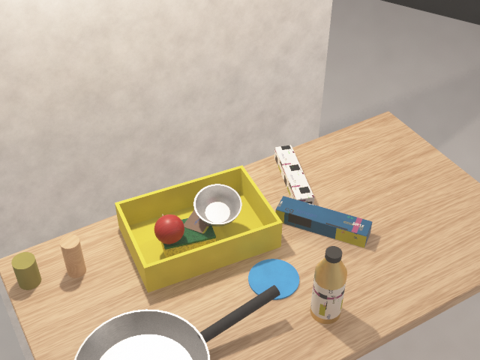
camera range to the cylinder at (26, 271):
1.30 meters
the box at (324, 221) depth from viewpoint:
1.43 meters
the bowl at (217, 205) distance from the box at (324, 221):
0.23 meters
closer one (pixel (217, 268), pixel (184, 147)):
pixel (217, 268)
the bowl at (217, 205) depth (from camera):
1.43 meters
lens-to-pixel (345, 224) distance:
1.42 meters
